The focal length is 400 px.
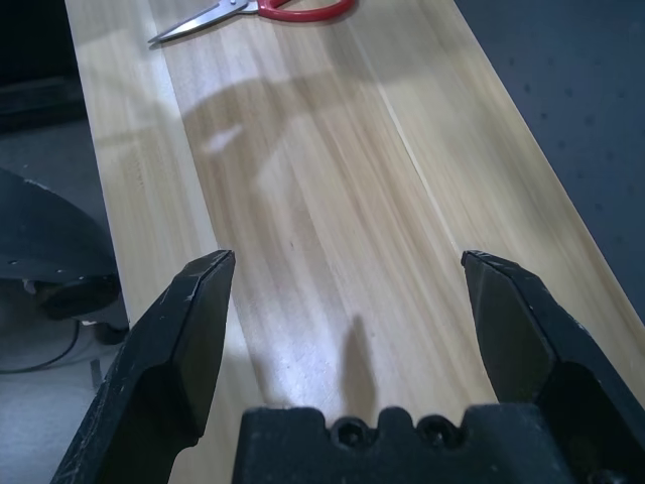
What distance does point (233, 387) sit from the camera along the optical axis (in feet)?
0.646

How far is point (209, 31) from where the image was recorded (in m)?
0.282

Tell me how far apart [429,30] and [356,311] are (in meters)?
0.237

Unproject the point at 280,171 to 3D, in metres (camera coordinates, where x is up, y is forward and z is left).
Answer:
(0.043, 0.247, 0.023)

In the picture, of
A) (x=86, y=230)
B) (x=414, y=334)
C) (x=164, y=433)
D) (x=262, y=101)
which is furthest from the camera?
(x=86, y=230)

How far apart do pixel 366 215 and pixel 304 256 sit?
0.155 feet

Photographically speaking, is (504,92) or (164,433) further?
(504,92)

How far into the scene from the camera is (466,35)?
31.9 cm

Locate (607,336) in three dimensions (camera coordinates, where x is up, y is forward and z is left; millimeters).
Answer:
(-57, 235, -172)

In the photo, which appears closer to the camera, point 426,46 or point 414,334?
point 414,334

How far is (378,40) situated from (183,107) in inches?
6.15

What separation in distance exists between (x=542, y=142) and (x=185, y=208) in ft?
0.808

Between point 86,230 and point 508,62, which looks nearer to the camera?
point 508,62

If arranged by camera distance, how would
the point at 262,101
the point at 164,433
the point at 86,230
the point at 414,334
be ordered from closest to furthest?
the point at 164,433
the point at 414,334
the point at 262,101
the point at 86,230

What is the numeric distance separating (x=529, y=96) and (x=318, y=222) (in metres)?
0.182

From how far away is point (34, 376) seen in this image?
0.698 m

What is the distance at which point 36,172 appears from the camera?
0.838m

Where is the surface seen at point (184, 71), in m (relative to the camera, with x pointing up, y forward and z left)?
(0.113, 0.265, 0.089)

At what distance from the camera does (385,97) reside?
0.283 m

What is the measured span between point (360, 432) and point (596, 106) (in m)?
0.266

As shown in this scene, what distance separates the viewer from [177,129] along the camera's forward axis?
0.247m

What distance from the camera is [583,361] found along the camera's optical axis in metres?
0.075

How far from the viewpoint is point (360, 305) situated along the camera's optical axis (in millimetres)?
223
